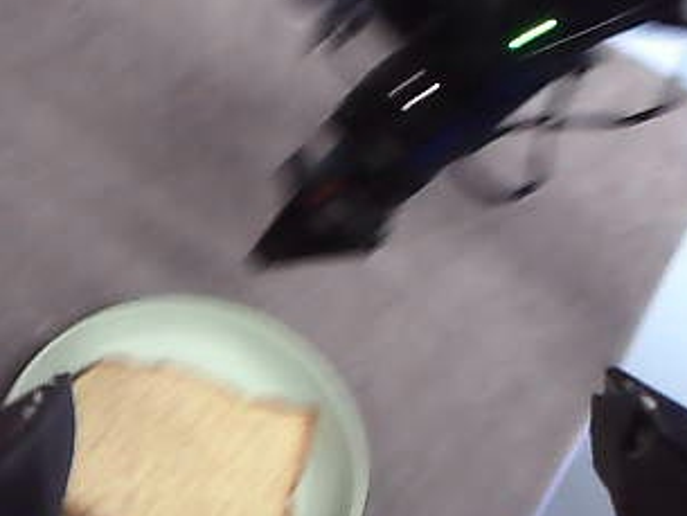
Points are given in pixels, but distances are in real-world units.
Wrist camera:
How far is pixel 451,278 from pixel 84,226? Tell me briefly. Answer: ~25.6 cm
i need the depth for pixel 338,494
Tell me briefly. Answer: Roughly 59.7 cm.
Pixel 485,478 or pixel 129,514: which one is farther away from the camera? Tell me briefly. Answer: I'd go with pixel 485,478.
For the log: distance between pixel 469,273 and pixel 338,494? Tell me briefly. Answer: Roughly 20.9 cm.
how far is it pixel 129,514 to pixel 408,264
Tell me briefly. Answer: ~28.1 cm
